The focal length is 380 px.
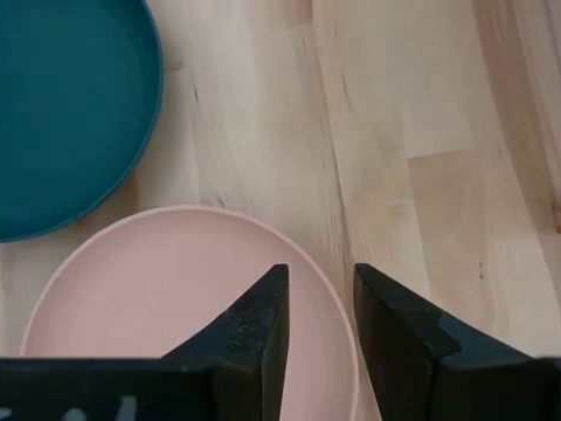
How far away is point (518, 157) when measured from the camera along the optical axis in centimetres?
24.6

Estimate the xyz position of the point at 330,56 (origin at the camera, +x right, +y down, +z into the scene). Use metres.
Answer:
(0.034, -0.105, 0.258)

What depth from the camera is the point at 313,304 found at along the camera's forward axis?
0.232m

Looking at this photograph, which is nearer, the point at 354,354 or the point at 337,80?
the point at 354,354

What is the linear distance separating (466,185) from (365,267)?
17.5 centimetres

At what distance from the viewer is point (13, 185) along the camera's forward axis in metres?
0.248

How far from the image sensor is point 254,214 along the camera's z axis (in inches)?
9.72

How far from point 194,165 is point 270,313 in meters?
0.194

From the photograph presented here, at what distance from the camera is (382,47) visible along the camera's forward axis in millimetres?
257

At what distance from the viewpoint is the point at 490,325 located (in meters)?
0.234

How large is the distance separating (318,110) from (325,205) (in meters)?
0.064

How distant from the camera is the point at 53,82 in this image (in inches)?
10.10

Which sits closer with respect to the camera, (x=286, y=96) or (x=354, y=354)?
(x=354, y=354)

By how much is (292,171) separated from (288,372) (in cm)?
12.8

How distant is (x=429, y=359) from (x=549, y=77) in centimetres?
27.5

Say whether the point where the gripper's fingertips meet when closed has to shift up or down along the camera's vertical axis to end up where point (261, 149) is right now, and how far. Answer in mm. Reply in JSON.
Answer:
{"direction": "up", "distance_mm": 60}

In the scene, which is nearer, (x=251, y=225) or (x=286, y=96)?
(x=251, y=225)

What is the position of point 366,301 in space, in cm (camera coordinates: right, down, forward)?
(2.1, 2.2, 9.1)

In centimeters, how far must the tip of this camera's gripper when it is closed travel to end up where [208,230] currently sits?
14.2

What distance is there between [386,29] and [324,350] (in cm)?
21.9

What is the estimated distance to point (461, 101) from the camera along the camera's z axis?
251mm

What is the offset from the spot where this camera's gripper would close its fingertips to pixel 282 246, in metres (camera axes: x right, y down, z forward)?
(-0.012, 0.002, 0.120)

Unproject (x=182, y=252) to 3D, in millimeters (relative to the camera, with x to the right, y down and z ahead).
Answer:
(-63, 27, 244)

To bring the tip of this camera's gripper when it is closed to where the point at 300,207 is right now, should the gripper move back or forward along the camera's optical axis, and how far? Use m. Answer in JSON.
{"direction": "forward", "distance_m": 0.138}

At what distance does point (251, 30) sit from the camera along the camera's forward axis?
0.262 metres
